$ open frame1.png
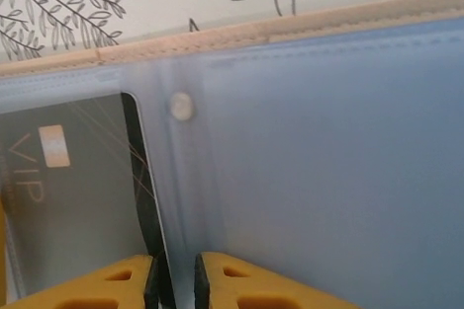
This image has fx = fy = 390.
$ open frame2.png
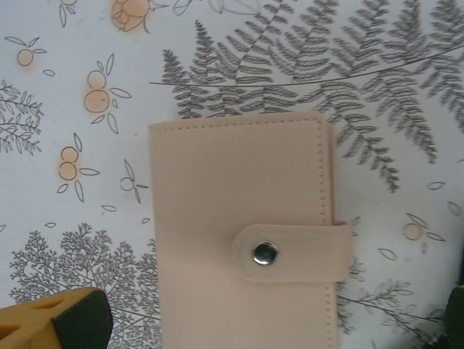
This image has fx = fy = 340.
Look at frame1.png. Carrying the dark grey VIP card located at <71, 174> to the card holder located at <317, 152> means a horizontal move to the right in the frame.
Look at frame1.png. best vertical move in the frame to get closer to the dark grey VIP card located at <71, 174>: up
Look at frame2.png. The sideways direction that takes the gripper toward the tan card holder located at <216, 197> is left.
